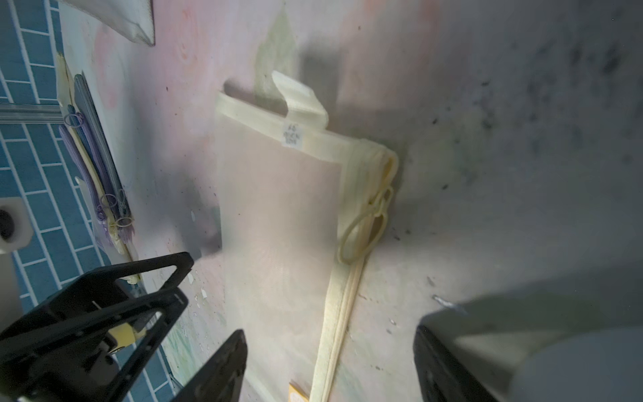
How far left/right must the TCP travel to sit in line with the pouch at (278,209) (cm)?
left by 2.8 cm

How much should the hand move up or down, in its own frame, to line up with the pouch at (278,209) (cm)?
up by 2.7 cm

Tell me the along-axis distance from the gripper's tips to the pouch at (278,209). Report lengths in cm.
~5.6 cm

